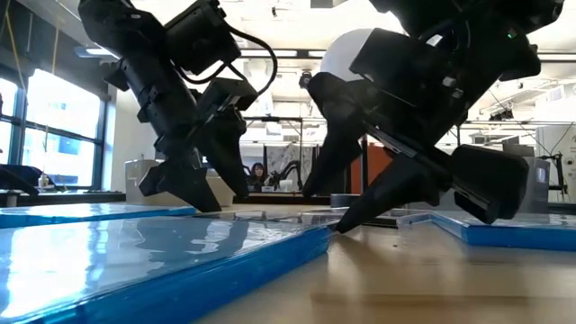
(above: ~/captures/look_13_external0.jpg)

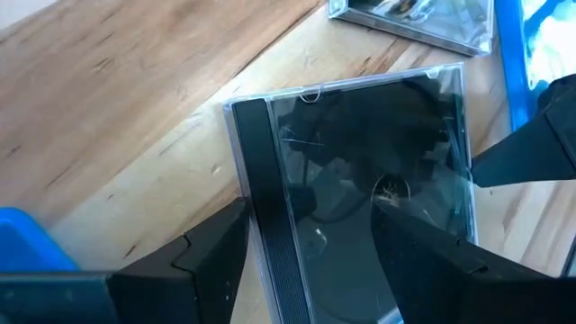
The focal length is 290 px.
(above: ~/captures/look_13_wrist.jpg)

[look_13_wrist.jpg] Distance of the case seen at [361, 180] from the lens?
It's 14.0 cm away.
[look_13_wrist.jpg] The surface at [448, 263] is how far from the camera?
Depth: 6.4 cm.
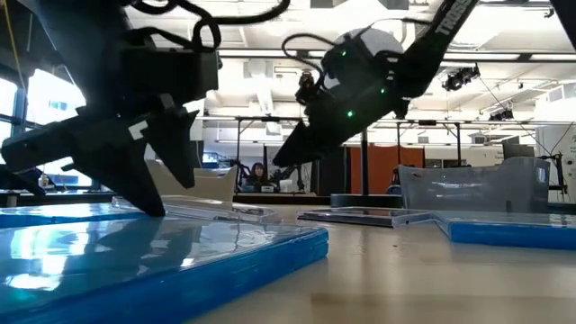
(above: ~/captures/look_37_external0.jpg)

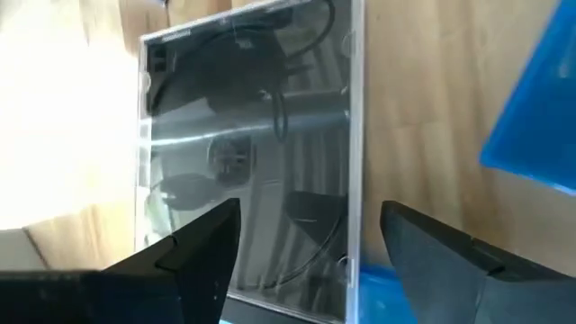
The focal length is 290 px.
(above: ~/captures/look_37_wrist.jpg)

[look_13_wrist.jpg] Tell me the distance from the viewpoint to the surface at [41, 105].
It's about 8.1 cm away.
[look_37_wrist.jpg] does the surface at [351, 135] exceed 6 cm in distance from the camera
yes
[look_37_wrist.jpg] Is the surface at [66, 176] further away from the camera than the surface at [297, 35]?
yes
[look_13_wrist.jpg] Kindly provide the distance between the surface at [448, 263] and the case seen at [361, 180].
That's roughly 7.8 cm.
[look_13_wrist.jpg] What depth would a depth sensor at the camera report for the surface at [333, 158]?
Roughly 13.3 cm from the viewpoint.
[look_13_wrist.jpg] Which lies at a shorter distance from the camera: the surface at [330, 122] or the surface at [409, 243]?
I'd say the surface at [409, 243].
